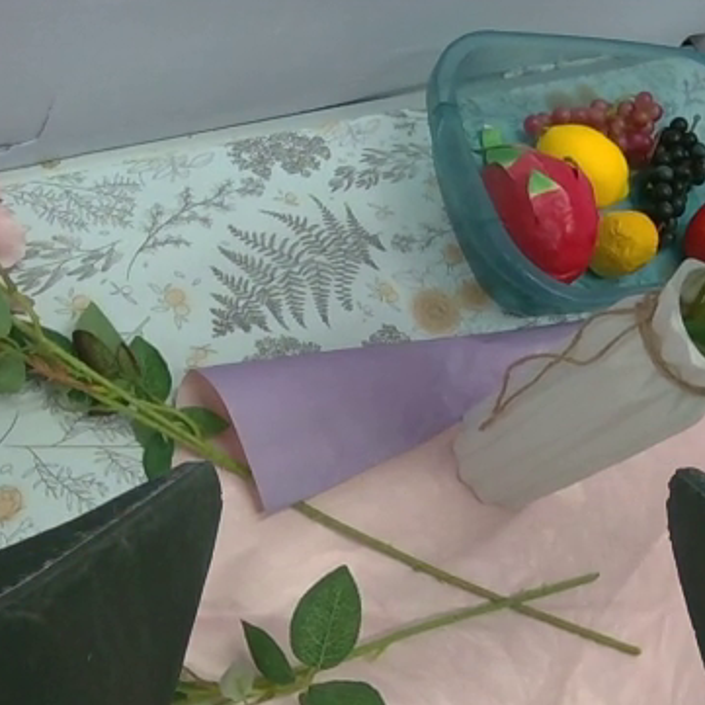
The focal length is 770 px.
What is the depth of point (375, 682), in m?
0.48
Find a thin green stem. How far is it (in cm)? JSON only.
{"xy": [303, 508], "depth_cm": 49.2}
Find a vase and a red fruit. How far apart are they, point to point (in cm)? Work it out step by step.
Vase: pixel (577, 409), depth ≈ 43.4 cm
Red fruit: pixel (543, 196), depth ≈ 56.3 cm
Gap in the image plane ≈ 15.3 cm
Depth gap = 56.3 - 43.4 = 12.9 cm
Straight-line distance = sqrt(gap in the image plane^2 + depth gap^2) = sqrt(15.3^2 + 12.9^2) = 20.0 cm
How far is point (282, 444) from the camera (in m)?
0.48
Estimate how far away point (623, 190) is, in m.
0.68
